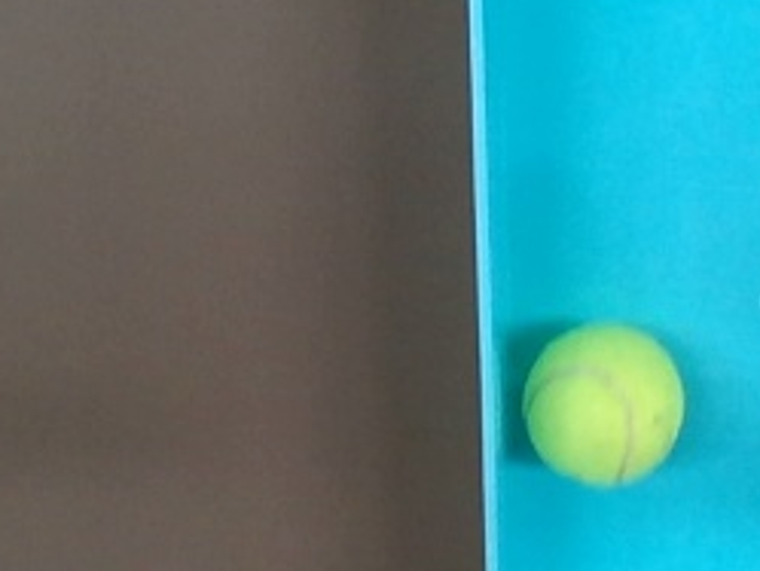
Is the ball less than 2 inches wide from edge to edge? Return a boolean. False
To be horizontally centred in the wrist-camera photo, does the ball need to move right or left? Left
